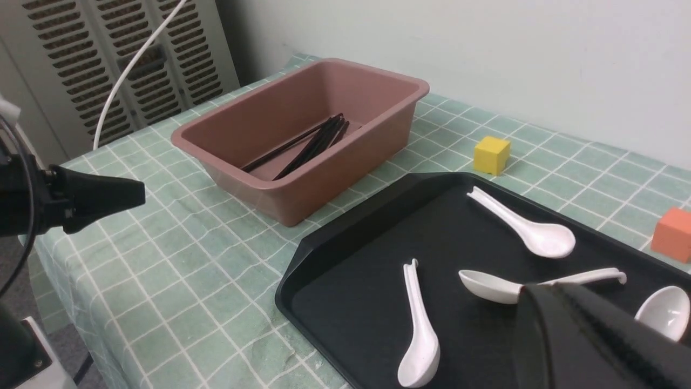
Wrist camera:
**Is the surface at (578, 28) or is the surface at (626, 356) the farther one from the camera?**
surface at (578, 28)

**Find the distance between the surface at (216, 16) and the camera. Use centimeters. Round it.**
116

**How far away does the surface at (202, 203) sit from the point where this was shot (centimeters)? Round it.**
66

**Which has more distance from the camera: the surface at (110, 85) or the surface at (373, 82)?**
surface at (110, 85)

